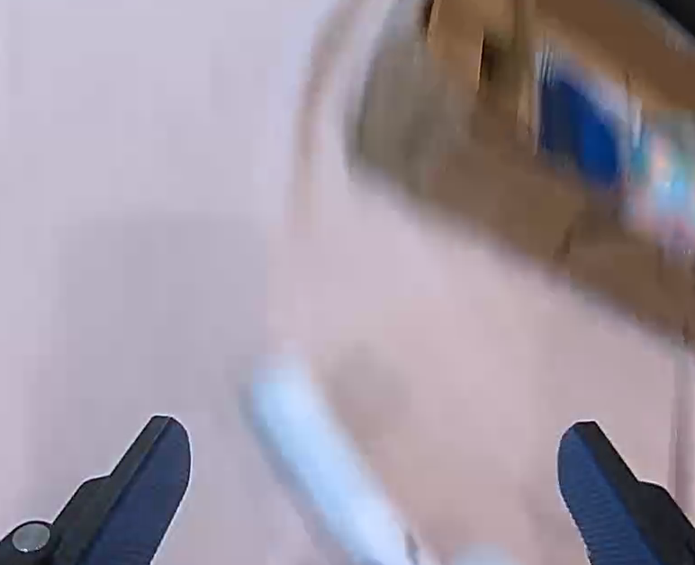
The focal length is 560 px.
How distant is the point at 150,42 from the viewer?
0.899 feet

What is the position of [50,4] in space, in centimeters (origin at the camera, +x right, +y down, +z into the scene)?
(-17.4, -15.9, 25.7)

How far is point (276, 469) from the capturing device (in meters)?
0.211

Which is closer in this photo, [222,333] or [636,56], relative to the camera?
[222,333]

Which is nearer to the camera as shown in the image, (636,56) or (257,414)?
(257,414)

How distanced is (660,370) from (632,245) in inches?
4.33

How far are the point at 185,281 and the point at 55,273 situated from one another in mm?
56

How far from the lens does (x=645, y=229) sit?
0.897 feet

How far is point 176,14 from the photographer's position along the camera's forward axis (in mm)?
291

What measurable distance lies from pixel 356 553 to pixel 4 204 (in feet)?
0.677

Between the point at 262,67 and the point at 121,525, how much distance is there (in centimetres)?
27.2

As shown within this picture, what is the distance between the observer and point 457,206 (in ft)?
0.948

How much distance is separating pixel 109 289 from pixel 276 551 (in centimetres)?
12.3

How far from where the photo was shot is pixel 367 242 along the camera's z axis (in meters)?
0.274

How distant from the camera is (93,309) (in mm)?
206

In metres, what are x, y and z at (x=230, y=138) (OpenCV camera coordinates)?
(-0.059, -0.072, 0.268)

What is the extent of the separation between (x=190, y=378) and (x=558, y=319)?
0.684 feet

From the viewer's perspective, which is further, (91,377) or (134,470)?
(91,377)

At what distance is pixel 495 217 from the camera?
288 millimetres

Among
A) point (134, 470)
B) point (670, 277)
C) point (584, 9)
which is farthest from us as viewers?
point (584, 9)

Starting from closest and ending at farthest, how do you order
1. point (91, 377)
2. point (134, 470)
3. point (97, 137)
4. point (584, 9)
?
point (134, 470) < point (91, 377) < point (97, 137) < point (584, 9)

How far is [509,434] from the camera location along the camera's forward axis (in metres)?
0.260

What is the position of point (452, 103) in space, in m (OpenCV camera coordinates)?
(0.049, -0.084, 0.246)
